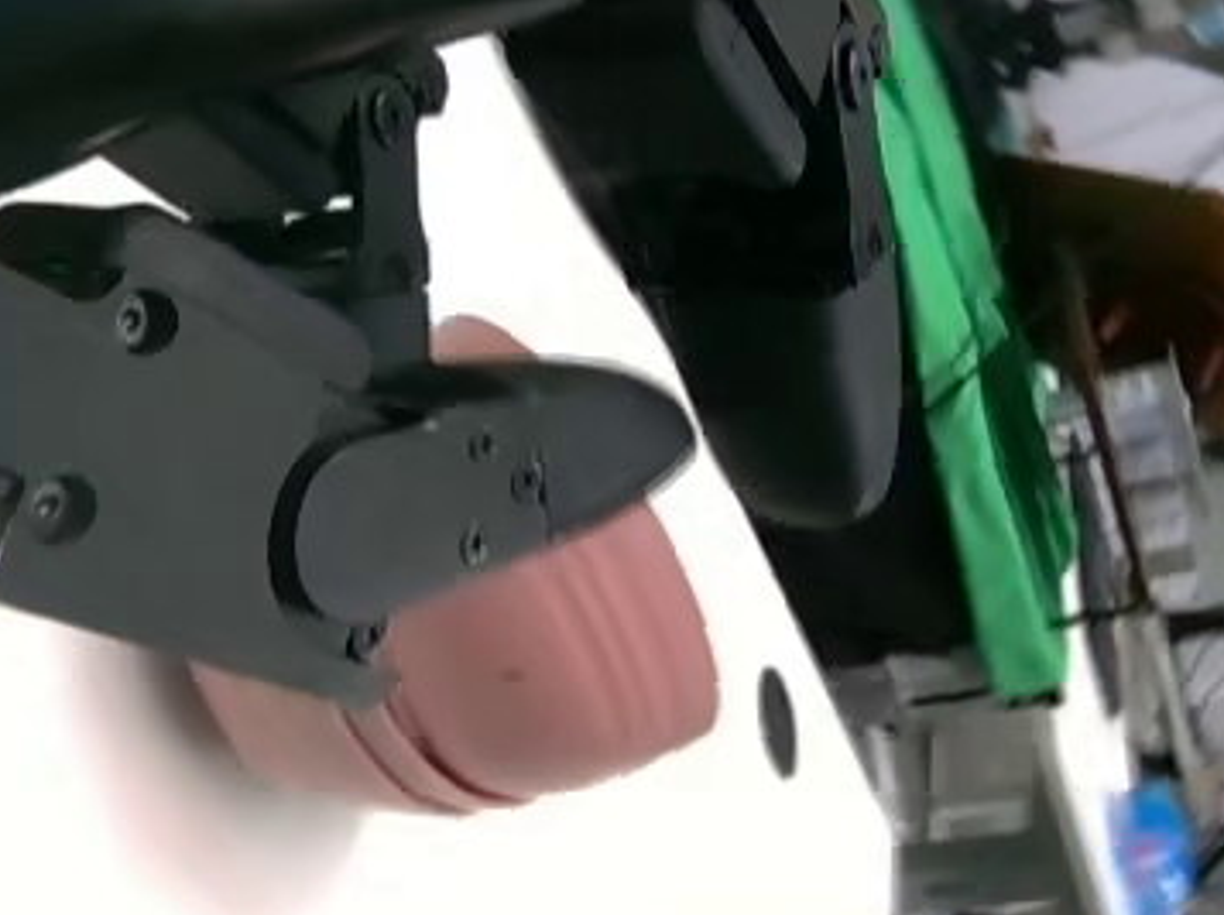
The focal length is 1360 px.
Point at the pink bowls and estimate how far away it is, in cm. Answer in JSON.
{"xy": [522, 676], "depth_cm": 28.2}
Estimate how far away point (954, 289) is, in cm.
104.4
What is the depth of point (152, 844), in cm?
30.5
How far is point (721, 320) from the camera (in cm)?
14.6
